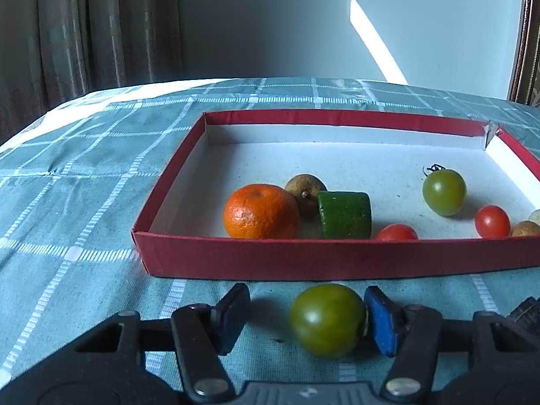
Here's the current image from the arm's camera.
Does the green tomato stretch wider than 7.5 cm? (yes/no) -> no
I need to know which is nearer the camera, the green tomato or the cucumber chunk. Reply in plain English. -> The green tomato is nearer.
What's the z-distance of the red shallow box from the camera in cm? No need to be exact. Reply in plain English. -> The depth is 16 cm.
